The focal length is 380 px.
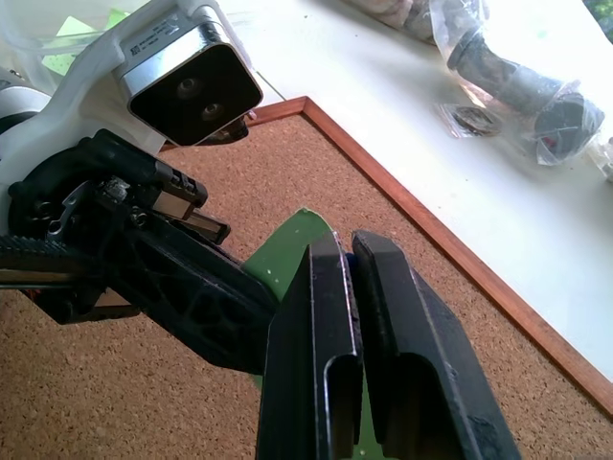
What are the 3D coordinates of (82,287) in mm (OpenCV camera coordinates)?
(-65, 17, 111)

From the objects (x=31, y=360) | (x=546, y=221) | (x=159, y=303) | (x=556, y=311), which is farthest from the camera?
(x=546, y=221)

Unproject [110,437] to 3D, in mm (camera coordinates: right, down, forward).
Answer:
(-82, 89, 160)

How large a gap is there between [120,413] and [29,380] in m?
0.04

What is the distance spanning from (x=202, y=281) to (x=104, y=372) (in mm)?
110

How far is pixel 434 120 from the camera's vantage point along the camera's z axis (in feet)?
1.22

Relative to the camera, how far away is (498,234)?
0.915 feet

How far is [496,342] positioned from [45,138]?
0.774ft

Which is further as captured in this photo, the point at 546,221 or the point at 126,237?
the point at 546,221

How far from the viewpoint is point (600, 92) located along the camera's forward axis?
0.33 metres

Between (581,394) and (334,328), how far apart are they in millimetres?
217

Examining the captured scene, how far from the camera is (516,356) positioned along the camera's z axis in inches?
8.35

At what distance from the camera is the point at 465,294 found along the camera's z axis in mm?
235

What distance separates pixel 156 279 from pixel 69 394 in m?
0.11

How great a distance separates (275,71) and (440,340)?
0.38 m

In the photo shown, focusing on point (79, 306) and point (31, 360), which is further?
point (31, 360)

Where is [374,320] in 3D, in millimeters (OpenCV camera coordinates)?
(13, 16, 66)

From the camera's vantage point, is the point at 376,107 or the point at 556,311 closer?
the point at 556,311

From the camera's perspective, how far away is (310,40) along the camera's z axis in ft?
1.46

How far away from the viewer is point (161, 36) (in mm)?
110

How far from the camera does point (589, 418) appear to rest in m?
0.20

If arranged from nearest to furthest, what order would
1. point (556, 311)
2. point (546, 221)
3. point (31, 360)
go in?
1. point (31, 360)
2. point (556, 311)
3. point (546, 221)

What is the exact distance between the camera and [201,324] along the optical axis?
0.10 m
